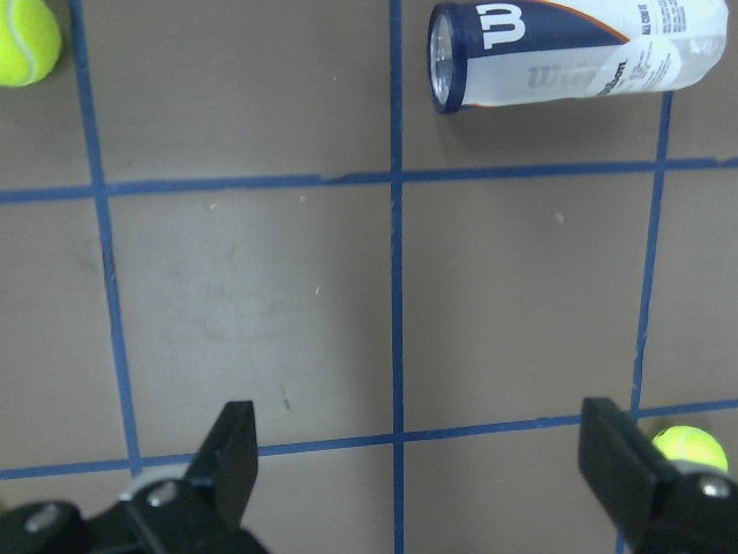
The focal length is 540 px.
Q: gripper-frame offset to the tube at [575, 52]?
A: 12.0 centimetres to the right, 14.5 centimetres up, 25.1 centimetres forward
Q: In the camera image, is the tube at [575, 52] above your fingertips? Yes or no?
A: Yes
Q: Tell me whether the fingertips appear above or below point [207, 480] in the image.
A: Above
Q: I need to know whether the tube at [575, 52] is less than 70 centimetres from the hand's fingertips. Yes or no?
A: Yes
